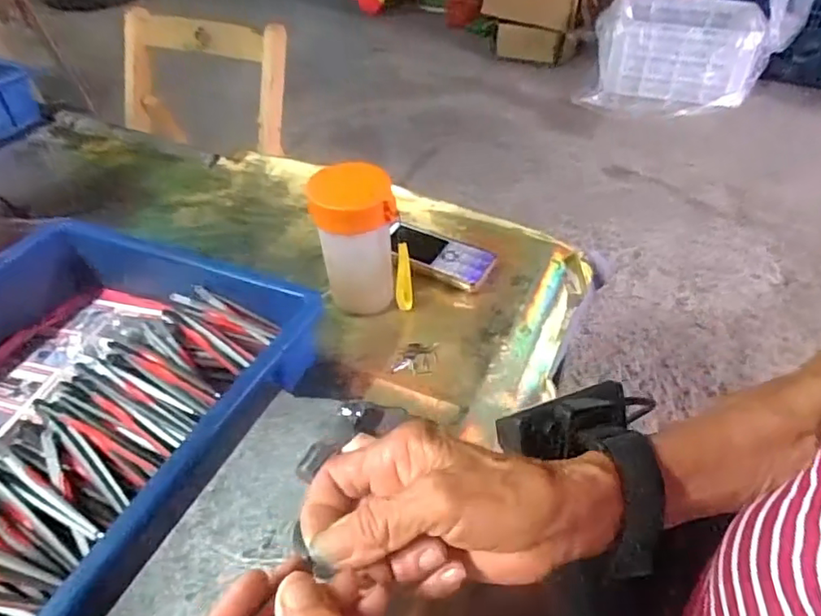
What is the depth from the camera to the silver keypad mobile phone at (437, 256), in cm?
60.0
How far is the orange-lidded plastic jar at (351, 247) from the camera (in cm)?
52.1
